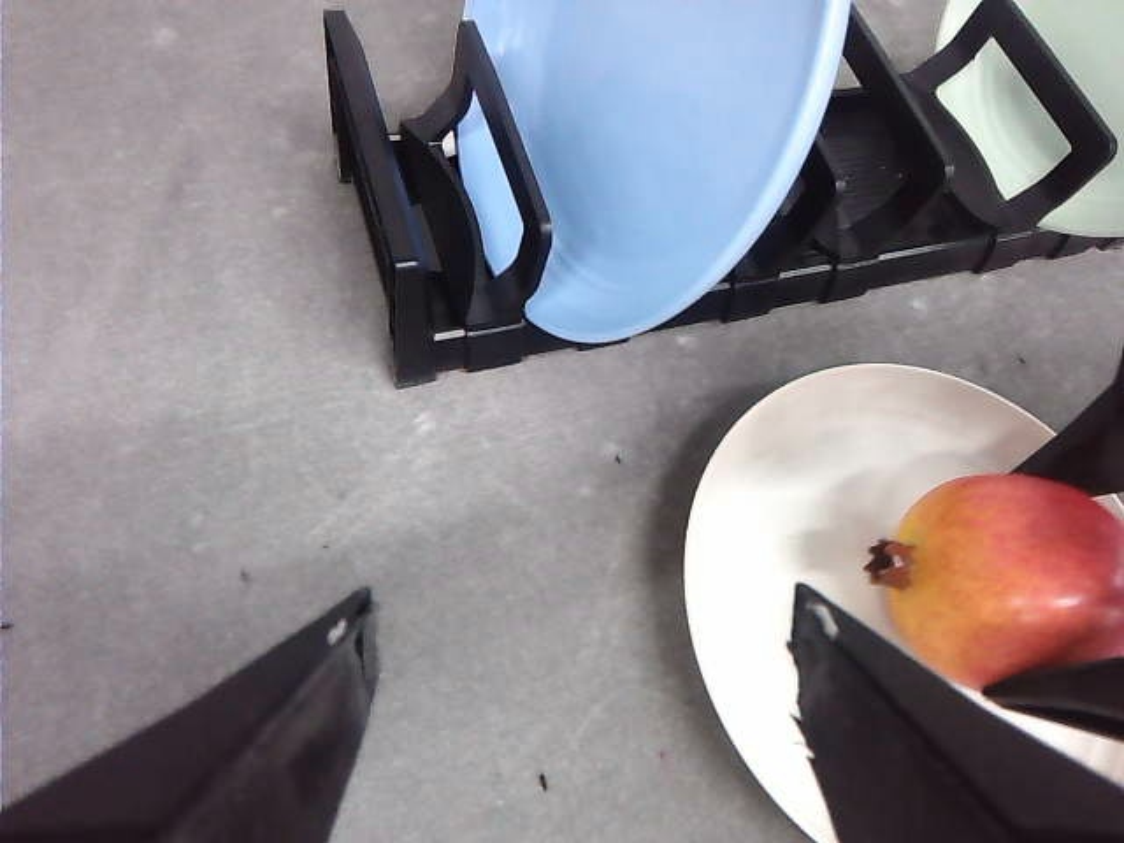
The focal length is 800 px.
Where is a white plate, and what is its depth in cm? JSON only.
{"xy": [808, 475], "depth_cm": 33.7}
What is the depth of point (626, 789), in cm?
27.8
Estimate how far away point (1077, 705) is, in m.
0.218
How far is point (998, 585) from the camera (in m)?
0.244
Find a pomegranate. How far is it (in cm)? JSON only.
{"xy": [1008, 571], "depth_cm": 24.3}
